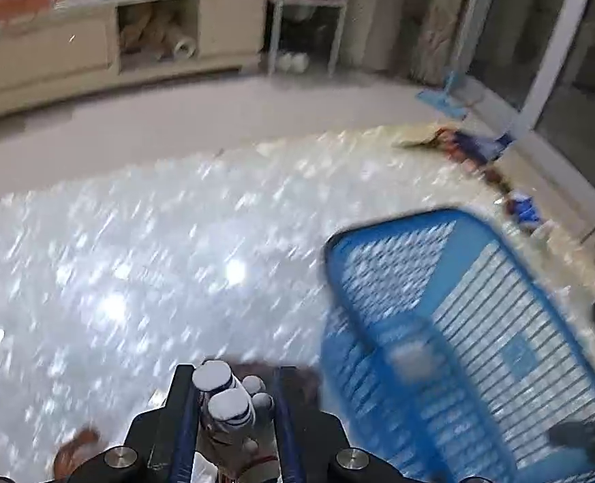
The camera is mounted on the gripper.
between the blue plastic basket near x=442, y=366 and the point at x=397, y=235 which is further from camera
the blue plastic basket near x=442, y=366
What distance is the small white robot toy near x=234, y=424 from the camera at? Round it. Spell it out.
ten centimetres
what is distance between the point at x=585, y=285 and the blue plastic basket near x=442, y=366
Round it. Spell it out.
thirty-four centimetres
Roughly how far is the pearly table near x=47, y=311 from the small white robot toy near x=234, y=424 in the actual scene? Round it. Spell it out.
thirty-seven centimetres
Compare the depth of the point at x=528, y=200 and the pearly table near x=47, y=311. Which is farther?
the point at x=528, y=200
